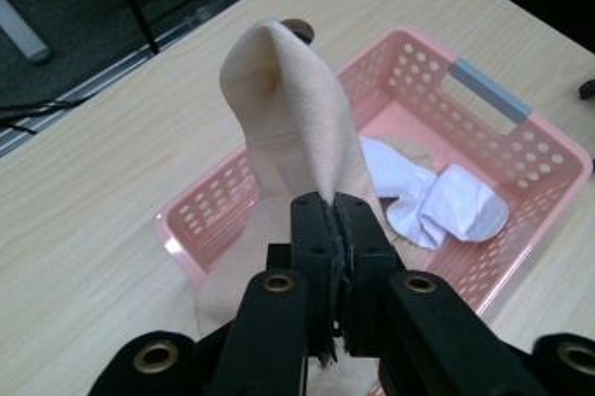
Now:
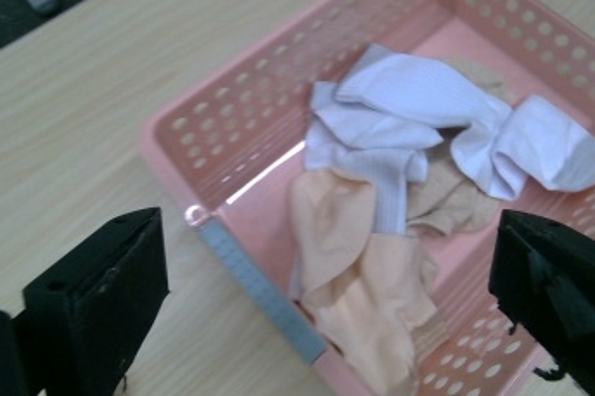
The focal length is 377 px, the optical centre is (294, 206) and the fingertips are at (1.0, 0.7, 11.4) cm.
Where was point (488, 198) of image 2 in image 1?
[418, 248]
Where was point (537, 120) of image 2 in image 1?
[454, 185]
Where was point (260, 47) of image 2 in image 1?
[241, 152]
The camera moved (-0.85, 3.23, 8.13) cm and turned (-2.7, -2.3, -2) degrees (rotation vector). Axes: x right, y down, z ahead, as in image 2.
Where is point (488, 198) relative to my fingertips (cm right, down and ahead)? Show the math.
In image 1: (418, 248)
Lens distortion: small
Without the rotation = (418, 248) rotated by (2.7, 2.3, 2) degrees = (433, 235)
Shift in x = 433 - 488 = -55 px
Pixels from centre = 433 - 294 = 139 px
Depth = (focal length · move right - pixels from centre · move ahead) / shift = (377 · (-0.85) - 139 · 8.13) / (-55) = (-320.45 - 1130.07) / (-55) = -1450.52 / (-55) = 26.4 cm
Right of the camera = (x - centre x) · depth / focal length = (488 - 294) · 26.4 / 377 = 13.6 cm
Down from the camera = (y - centre y) · depth / focal length = (198 - 206) · 26.4 / 377 = -0.6 cm
From the fingertips = (right, down, depth) - fingertips = (13.6, -0.6, 26.4) - (1.0, 0.7, 11.4) = (12.6, -1.3, 15.0) cm
Between the fingers? no
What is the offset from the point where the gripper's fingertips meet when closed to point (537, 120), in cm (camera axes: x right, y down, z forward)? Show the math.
In image 1: (454, 185)
Lens distortion: small
Without the rotation = (454, 185) rotated by (2.7, 2.3, 2) degrees = (474, 173)
Shift in x = 474 - 537 = -63 px
Pixels from centre = 474 - 294 = 180 px
Depth = (focal length · move right - pixels from centre · move ahead) / shift = (377 · (-0.85) - 180 · 8.13) / (-63) = (-320.45 - 1463.4) / (-63) = -1783.85 / (-63) = 28.3 cm
Right of the camera ≈ 18.4 cm
Down from the camera ≈ -6.5 cm
From the fingertips = (right, down, depth) - fingertips = (18.4, -6.5, 28.3) - (1.0, 0.7, 11.4) = (17.4, -7.2, 16.9) cm
Between the fingers? no
